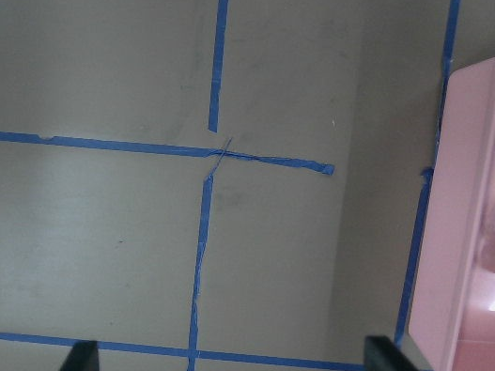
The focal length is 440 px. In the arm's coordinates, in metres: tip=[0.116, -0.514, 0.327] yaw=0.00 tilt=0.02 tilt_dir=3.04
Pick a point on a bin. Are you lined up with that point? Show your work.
Bin: pixel (467, 229)
Spot straight below the gripper: (215, 214)
Error right in the image ≈ 0.223 m
Error up in the image ≈ -0.004 m
Image right, in the arm's axes = (cos(yaw), sin(yaw)) = (cos(0.00), sin(0.00)) = (1.000, 0.000)
Image up, in the arm's axes = (-sin(yaw), cos(yaw)) = (0.000, 1.000)
Move = error right × image right + error up × image up = 0.223 × (1.000, 0.000) + (-0.004) × (0.000, 1.000) = (0.223, -0.004) m
Goal = tip + move = (0.116, -0.514) + (0.223, -0.004) = (0.339, -0.518) m
Distance to move = √(0.223² + (-0.004)²) = 0.223 m
Lined up (within 0.02 m)? 0.223 ≥ 0.02, so no
